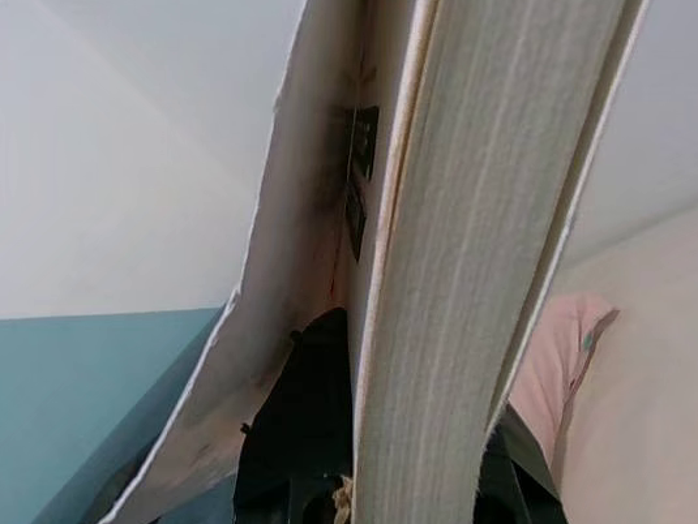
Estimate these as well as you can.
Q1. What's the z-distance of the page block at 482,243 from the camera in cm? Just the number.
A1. 5.8

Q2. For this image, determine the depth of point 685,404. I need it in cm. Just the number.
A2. 62.5

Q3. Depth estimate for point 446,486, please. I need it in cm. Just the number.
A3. 6.1

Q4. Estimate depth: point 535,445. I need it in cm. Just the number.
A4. 7.8

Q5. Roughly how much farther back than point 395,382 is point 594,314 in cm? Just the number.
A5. 74.2

